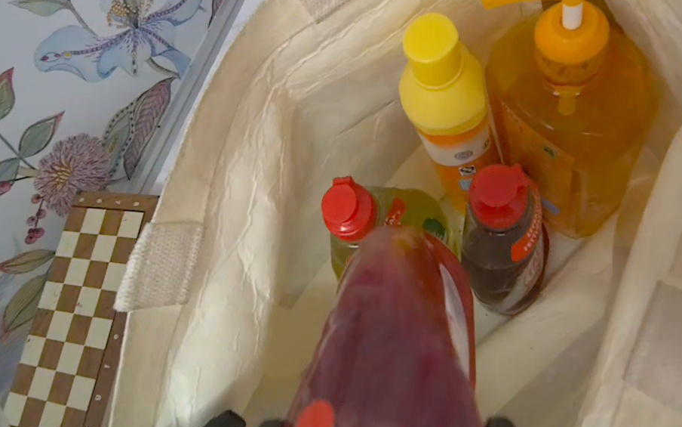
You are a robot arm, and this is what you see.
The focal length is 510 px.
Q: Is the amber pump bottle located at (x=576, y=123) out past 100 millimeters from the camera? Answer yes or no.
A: yes
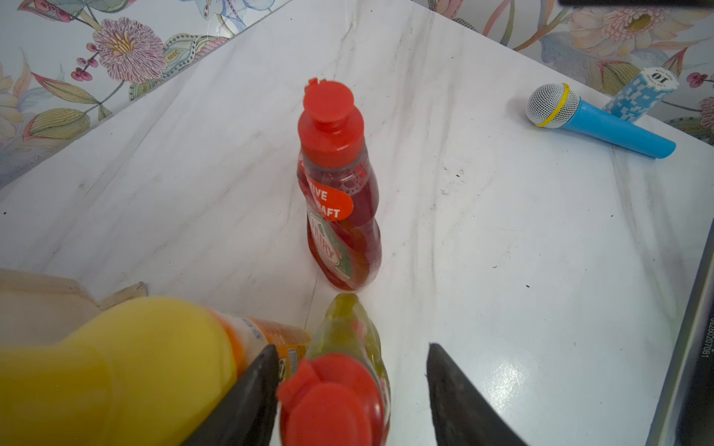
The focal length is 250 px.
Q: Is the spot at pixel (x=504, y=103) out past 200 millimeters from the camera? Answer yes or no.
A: yes
